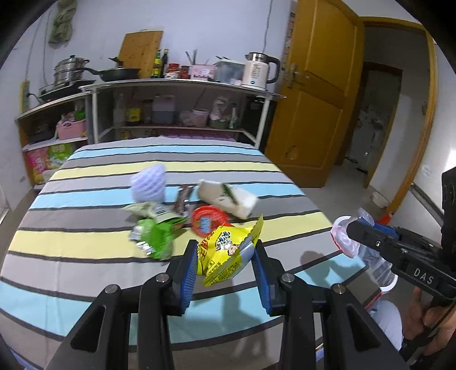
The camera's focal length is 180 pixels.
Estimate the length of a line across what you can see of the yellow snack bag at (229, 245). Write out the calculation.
Real size ≈ 3.3 cm
Edge pixels: (222, 225), (239, 271)
Size in pixels = sqrt((239 - 222)^2 + (271 - 225)^2) = 49 px
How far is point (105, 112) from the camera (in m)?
0.843
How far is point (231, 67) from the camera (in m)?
0.914
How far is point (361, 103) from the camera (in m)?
2.028
